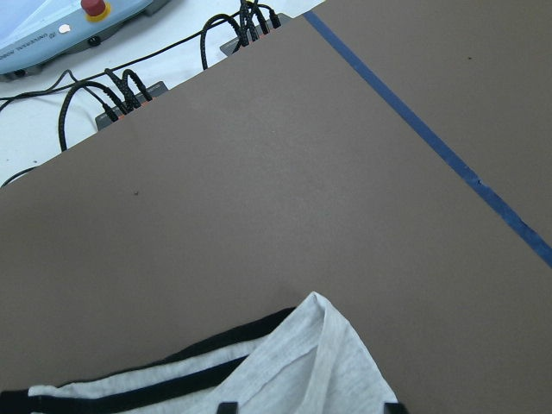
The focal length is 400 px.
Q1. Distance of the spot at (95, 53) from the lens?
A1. 55.4 cm

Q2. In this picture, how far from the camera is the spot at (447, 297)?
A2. 25.6 cm

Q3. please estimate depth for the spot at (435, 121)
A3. 31.2 cm

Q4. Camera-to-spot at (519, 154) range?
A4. 29.0 cm

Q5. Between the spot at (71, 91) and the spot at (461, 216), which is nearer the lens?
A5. the spot at (461, 216)

